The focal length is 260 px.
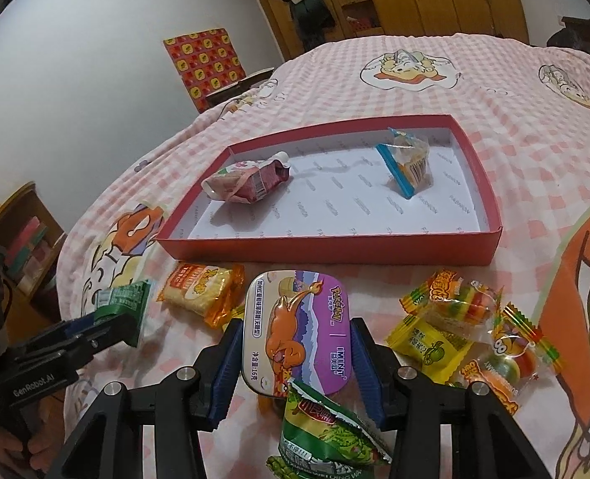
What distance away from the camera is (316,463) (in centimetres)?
6.1

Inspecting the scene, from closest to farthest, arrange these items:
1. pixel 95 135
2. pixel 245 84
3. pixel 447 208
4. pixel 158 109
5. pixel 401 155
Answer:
pixel 447 208, pixel 401 155, pixel 95 135, pixel 158 109, pixel 245 84

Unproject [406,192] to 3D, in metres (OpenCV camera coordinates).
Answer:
(0.090, -0.039, 0.192)

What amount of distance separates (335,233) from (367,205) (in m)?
0.04

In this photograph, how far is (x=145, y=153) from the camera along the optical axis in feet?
5.07

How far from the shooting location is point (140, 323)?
0.16m

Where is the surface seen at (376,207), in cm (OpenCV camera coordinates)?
(6.5, -2.6, 19.7)

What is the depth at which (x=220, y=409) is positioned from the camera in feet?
0.21

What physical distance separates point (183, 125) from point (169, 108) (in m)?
0.19

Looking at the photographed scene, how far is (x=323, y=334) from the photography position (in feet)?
0.34

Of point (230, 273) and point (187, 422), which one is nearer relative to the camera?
point (187, 422)

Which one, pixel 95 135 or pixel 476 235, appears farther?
pixel 95 135

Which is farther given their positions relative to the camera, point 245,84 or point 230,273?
point 245,84

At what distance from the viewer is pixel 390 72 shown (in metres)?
0.54

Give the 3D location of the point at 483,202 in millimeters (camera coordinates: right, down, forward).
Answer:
(130, -28, 142)

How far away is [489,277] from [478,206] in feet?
0.18

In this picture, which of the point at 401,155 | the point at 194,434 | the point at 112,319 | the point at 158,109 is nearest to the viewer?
the point at 194,434

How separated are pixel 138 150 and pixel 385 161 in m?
1.84

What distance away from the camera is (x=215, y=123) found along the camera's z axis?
2.181ft

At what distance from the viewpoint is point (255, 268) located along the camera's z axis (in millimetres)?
200

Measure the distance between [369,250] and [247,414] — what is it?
0.12 metres

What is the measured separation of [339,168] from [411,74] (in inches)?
18.86

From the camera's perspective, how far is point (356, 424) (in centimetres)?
6.9
